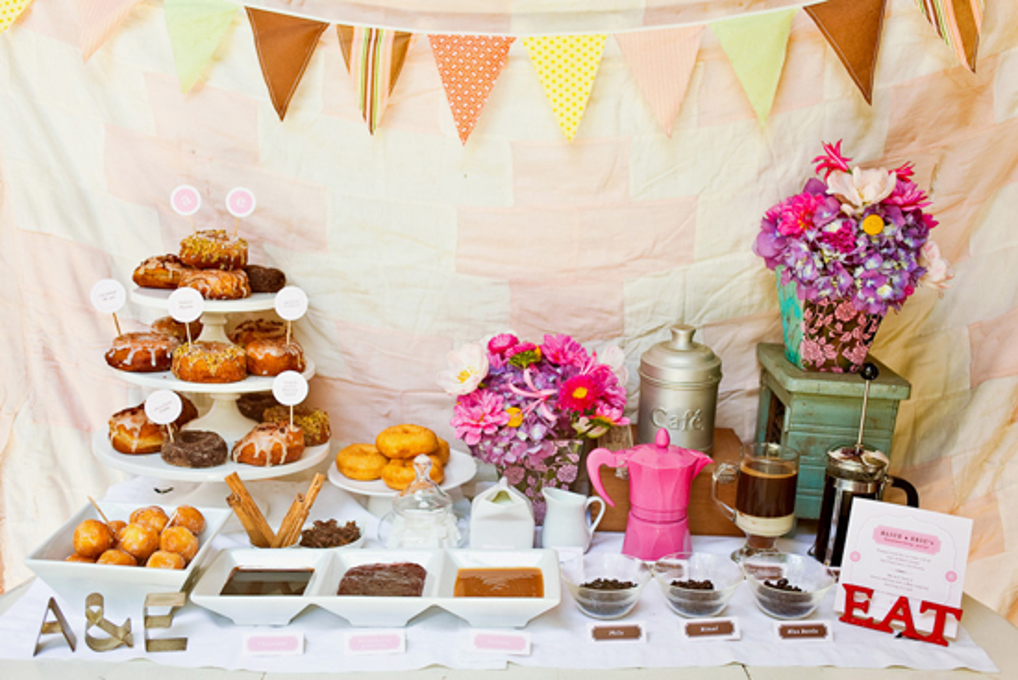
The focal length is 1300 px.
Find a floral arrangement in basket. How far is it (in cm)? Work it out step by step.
Position in the image: (848, 258)
Edges: (806, 367), (881, 167)
Span in pixels = sqrt((881 - 806)**2 + (367 - 167)**2) = 214 px
Physical span ~ 25.1 cm
Depth = focal length * physical span / span in pixels = 1300 * 25.1 / 214 = 152.5 cm
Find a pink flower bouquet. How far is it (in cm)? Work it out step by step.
Position in the image: (533, 406)
Edges: (456, 404), (624, 406)
Span in pixels = sqrt((624 - 456)**2 + (406 - 404)**2) = 168 px
Physical span ~ 20.4 cm
Depth = focal length * physical span / span in pixels = 1300 * 20.4 / 168 = 157.9 cm
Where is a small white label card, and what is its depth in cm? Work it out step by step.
Position in the image: (906, 558)
Edges: (848, 534), (963, 584)
Span in pixels = sqrt((963 - 848)**2 + (584 - 534)**2) = 125 px
Physical span ~ 13.4 cm
Depth = focal length * physical span / span in pixels = 1300 * 13.4 / 125 = 139.4 cm
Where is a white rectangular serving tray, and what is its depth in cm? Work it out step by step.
Position in the image: (380, 604)
Edges: (195, 590), (561, 593)
Span in pixels = sqrt((561 - 195)**2 + (593 - 590)**2) = 366 px
Physical span ~ 39.2 cm
Depth = focal length * physical span / span in pixels = 1300 * 39.2 / 366 = 139.2 cm
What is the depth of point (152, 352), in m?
1.61
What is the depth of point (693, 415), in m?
1.60
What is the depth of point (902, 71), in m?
1.64
